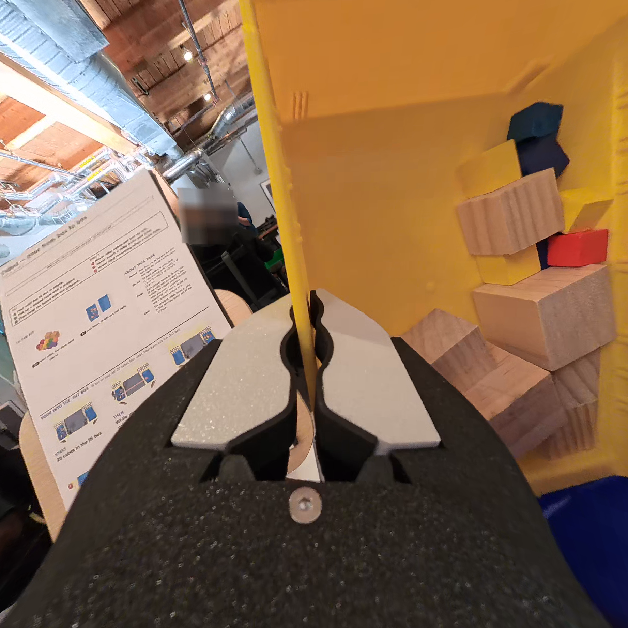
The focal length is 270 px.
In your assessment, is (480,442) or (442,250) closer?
(480,442)

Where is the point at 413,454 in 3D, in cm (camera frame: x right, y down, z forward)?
(2.2, 3.1, 6.2)

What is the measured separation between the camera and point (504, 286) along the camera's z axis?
0.191 meters

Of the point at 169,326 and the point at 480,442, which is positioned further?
the point at 169,326

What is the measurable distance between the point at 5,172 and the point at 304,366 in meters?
5.833

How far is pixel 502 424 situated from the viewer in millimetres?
161

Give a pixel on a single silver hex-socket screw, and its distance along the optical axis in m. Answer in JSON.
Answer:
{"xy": [305, 515], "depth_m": 0.052}

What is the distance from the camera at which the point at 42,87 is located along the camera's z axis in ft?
7.328

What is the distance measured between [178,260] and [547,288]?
1.228 feet

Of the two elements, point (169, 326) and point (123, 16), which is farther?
point (123, 16)

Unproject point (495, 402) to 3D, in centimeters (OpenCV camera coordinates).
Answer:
(10.7, 5.3, 16.4)

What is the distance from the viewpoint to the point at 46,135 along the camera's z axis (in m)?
3.540

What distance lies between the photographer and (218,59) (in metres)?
4.004

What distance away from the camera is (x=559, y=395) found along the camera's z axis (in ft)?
0.603

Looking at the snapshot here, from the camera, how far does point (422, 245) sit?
0.199 metres

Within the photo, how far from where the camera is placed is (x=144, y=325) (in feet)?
1.130

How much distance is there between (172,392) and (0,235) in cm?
635.7
